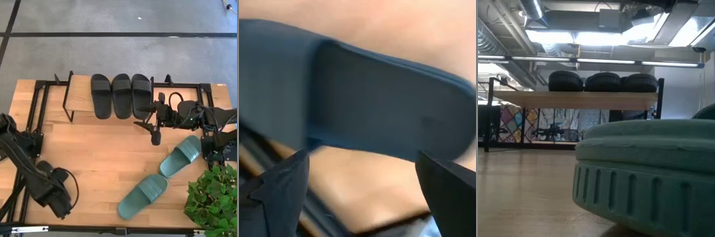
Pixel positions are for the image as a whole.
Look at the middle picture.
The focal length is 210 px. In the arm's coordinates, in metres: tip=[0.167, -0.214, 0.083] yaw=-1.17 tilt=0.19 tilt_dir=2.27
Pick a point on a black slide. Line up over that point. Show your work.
Black slide: at (342, 99)
Spot straight below the gripper: (366, 112)
Gap right in the image ≈ -0.019 m
Gap up in the image ≈ 0.010 m
Image right, in the arm's axes = (cos(yaw), sin(yaw)) = (cos(-1.17), sin(-1.17)) = (0.390, -0.921)
Image up, in the arm's axes = (-sin(yaw), cos(yaw)) = (0.921, 0.390)
Move = gap right × image right + gap up × image up = -0.019 × (0.390, -0.921) + 0.010 × (0.921, 0.390) = (0.002, 0.021) m
Target = tip + move = (0.167, -0.214) + (0.002, 0.021) = (0.169, -0.193) m
Distance to move = √(0.002² + 0.021²) = 0.021 m
Lined up before the move (within 0.02 m)? 0.021 ≥ 0.02, so no
